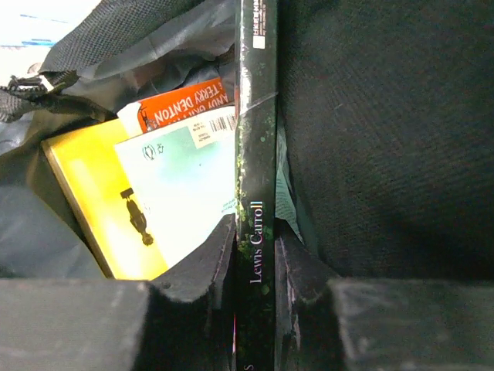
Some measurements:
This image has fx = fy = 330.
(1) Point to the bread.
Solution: no bread visible
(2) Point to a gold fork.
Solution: not in view
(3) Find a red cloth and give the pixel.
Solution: not in this picture
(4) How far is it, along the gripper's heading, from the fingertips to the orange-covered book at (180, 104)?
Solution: around 14.2 cm
